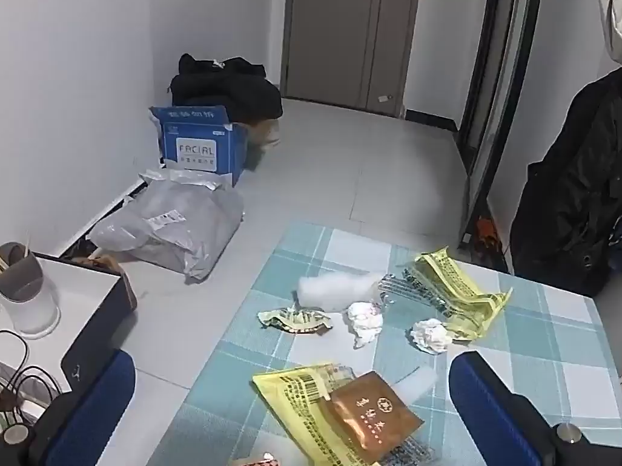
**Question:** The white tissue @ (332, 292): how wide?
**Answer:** 3.8 centimeters

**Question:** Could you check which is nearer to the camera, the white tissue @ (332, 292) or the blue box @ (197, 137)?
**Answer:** The white tissue

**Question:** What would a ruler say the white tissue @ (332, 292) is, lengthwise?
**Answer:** 7.8 centimeters

